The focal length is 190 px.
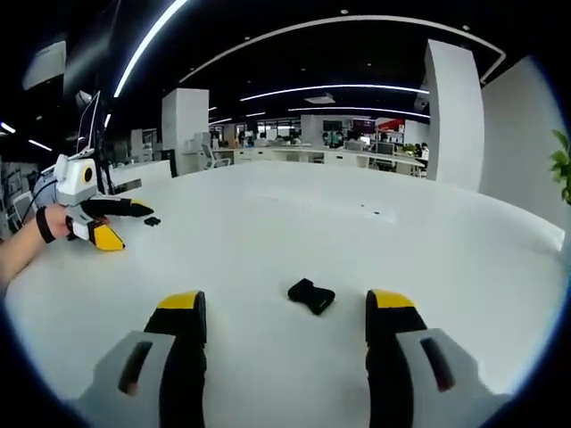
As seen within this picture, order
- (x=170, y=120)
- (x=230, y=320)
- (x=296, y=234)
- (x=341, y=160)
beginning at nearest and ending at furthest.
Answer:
(x=230, y=320), (x=296, y=234), (x=341, y=160), (x=170, y=120)

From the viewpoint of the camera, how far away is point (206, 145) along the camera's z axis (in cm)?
302.4

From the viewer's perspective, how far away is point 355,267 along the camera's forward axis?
6.02 inches

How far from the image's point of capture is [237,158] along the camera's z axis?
113.46 inches

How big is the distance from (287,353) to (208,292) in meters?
0.075

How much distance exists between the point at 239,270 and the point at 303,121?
203.63 inches

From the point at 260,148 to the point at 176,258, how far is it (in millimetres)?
2681

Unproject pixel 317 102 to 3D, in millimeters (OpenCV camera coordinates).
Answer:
(890, -3057, 4449)

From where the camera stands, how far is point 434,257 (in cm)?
15.1

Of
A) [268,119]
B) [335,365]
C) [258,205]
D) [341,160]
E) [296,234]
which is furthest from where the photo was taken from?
[268,119]

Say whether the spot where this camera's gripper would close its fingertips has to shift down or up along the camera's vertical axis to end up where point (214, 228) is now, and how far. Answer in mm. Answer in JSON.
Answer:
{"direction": "up", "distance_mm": 35}

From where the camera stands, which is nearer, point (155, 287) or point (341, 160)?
point (155, 287)

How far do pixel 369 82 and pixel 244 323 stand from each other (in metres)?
4.846

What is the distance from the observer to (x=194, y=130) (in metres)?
3.843

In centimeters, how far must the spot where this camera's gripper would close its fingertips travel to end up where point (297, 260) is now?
4.0

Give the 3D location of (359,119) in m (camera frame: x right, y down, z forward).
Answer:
(2.074, -2.605, 4.471)

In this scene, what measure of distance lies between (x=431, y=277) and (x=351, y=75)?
14.801 ft

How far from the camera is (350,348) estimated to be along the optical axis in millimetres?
82

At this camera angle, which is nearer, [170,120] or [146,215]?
[146,215]

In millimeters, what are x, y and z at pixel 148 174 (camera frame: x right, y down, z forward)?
(-1391, -397, 1514)

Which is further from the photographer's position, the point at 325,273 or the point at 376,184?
the point at 376,184

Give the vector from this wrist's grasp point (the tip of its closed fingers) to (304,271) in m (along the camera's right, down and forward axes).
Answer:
(0.005, -0.006, 0.023)

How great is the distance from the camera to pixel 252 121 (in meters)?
4.837

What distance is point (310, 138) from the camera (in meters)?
4.711

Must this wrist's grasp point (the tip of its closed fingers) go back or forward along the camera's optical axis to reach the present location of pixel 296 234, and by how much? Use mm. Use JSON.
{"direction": "forward", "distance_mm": 86}

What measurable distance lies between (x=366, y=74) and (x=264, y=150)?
2930 millimetres

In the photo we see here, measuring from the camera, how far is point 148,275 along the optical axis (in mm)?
133
